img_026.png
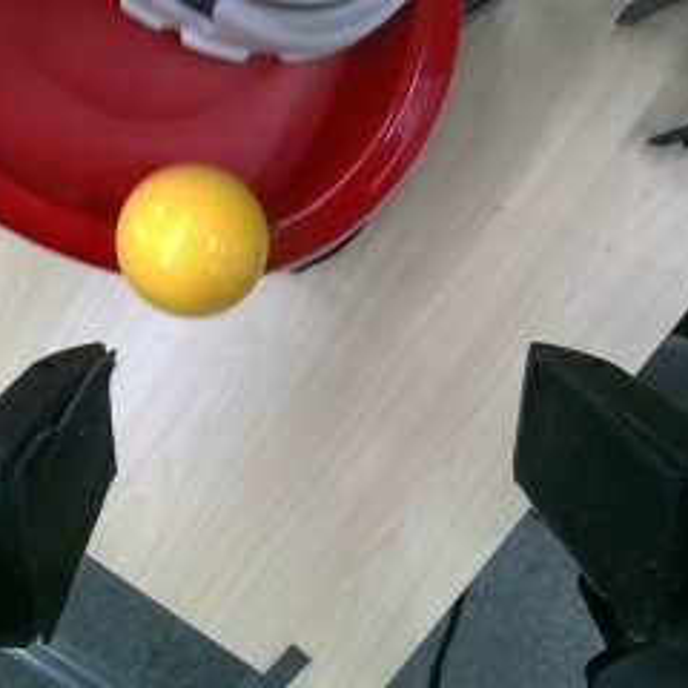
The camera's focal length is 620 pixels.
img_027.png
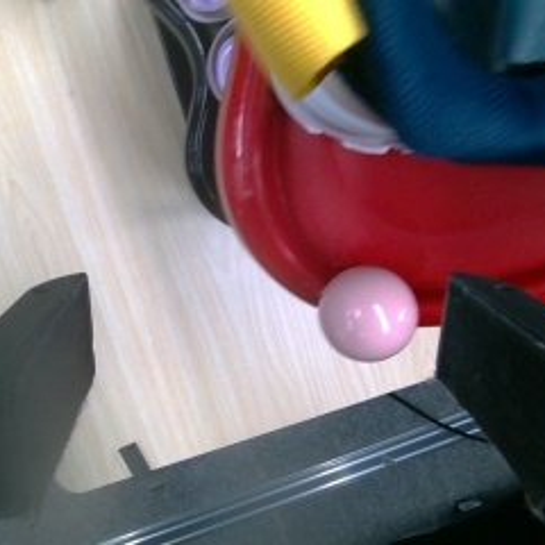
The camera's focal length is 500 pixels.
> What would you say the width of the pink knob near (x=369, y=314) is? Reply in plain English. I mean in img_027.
Best guess: 1.2 inches.
